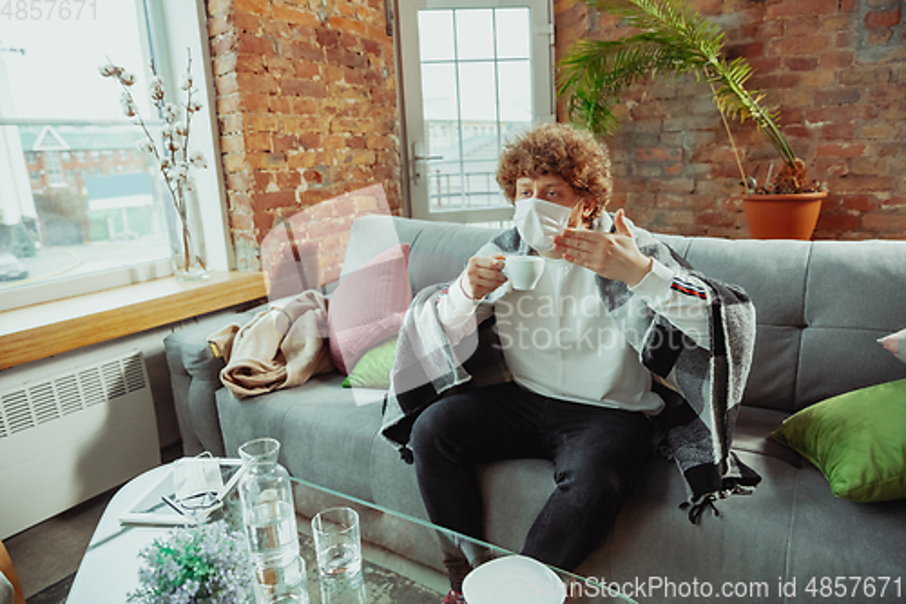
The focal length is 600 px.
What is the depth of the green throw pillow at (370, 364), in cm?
180.4
